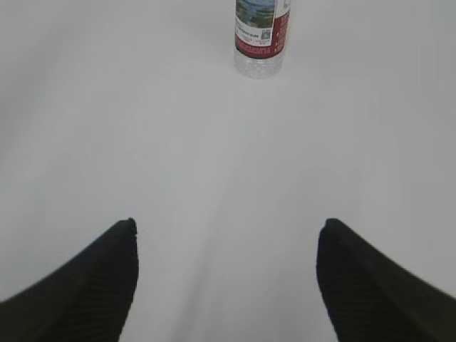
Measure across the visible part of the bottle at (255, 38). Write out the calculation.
Actual size ≈ 5.9 cm
Endpoints: (235, 38), (285, 39)
Size in pixels = √((285 - 235)² + (39 - 38)²) = 50 px
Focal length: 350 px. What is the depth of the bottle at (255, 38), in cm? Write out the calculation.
Distance from the camera = focal length × actual size / size in pixels = 350 × 5.9 / 50 = 41.3 cm
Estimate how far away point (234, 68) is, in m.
0.465
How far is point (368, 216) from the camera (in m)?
0.350
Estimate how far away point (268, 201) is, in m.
0.357
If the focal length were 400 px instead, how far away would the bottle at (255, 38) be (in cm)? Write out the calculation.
Distance from the camera = focal length × actual size / size in pixels = 400 × 5.9 / 50 = 47.2 cm
